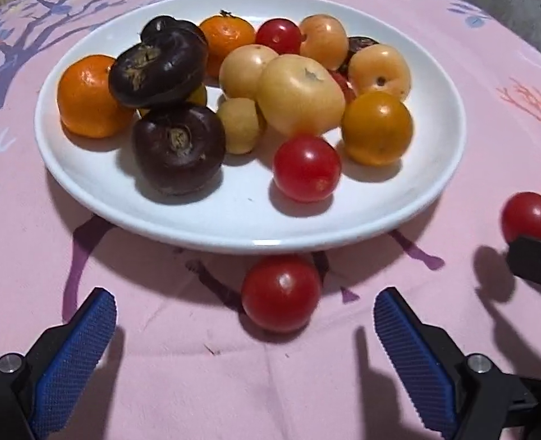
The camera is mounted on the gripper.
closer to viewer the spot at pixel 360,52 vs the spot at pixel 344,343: spot at pixel 344,343
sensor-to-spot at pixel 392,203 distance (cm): 14.7
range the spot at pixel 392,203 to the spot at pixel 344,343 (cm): 6.3
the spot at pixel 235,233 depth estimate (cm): 14.3
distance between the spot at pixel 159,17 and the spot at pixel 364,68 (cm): 12.3
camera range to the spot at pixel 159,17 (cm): 16.3
